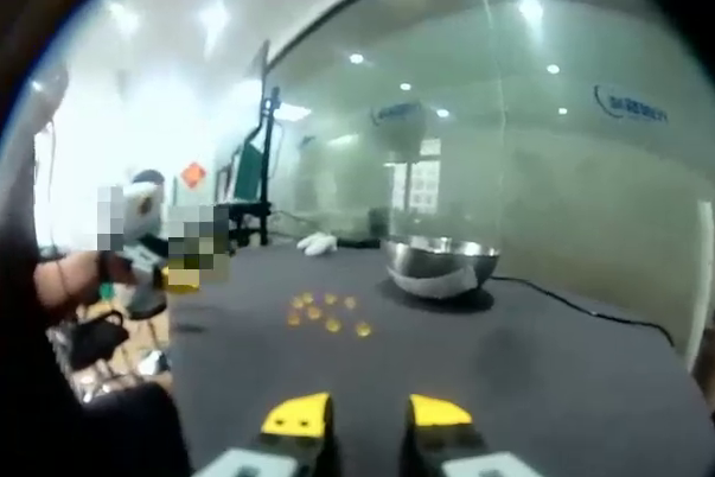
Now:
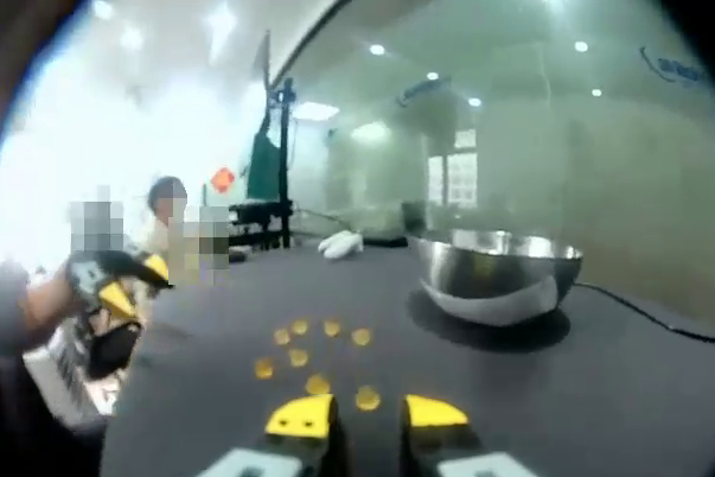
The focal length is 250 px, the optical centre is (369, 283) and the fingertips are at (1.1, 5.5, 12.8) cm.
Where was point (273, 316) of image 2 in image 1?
[267, 300]
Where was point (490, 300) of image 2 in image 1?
[433, 280]
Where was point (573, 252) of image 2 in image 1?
[494, 251]
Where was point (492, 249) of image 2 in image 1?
[439, 250]
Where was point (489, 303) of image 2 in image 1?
[432, 282]
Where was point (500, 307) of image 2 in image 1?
[437, 285]
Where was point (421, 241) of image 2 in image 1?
[388, 243]
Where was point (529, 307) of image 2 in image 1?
[455, 286]
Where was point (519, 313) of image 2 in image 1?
[450, 289]
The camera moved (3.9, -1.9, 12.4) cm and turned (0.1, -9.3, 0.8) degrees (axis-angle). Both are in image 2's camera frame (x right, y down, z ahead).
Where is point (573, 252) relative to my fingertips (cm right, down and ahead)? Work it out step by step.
Same point in image 1: (494, 251)
Lens distortion: too large to triangulate
Depth ≈ 21.3 cm
Right of the camera ≈ 23.2 cm
Down from the camera ≈ -3.6 cm
From the fingertips = (right, down, depth) − fingertips = (23.2, -3.6, 21.3) − (1.1, 5.5, 12.8) = (22.1, -9.1, 8.5) cm
Would the fingertips close on that exact spot? no
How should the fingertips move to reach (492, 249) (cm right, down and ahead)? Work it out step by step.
Same point in image 1: (439, 250)
Lens distortion: small
Corrected for the turn = (439, 250) rotated by (-0.1, 9.3, -0.8) degrees = (485, 247)
Disparity in x = 485 − 492 = -7 px, too small to triangulate
Depth ≈ 31.1 cm
Right of the camera ≈ 16.9 cm
Down from the camera ≈ -4.6 cm
From the fingertips = (right, down, depth) − fingertips = (16.9, -4.6, 31.1) − (1.1, 5.5, 12.8) = (15.8, -10.1, 18.3) cm
Would the fingertips close on that exact spot? no
